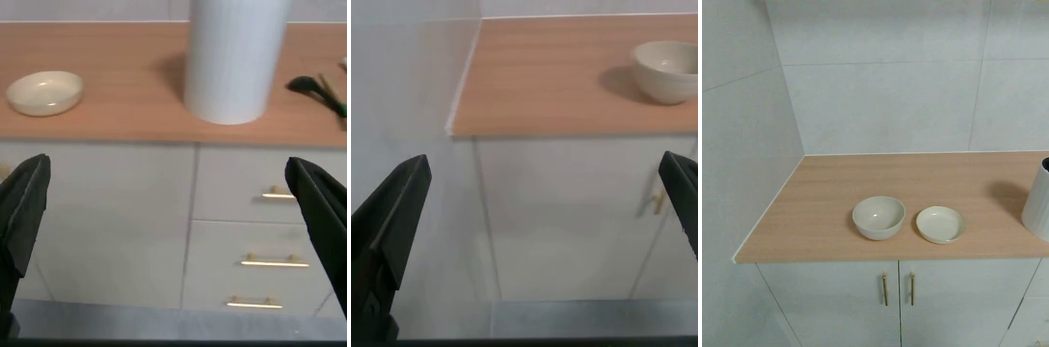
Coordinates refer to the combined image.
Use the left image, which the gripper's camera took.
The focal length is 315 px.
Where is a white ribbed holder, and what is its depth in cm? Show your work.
Pixel: (233, 58)
Edge pixels: (186, 57), (275, 64)
Size in pixels = sqrt((275 - 186)**2 + (64 - 57)**2) = 89 px
Actual size ~ 13.0 cm
Depth = focal length * actual size / size in pixels = 315 * 13.0 / 89 = 46.0 cm
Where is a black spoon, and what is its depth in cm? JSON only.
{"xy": [307, 86], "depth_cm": 57.1}
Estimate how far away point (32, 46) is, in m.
0.78
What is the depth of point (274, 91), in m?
0.58
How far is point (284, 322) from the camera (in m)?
0.99
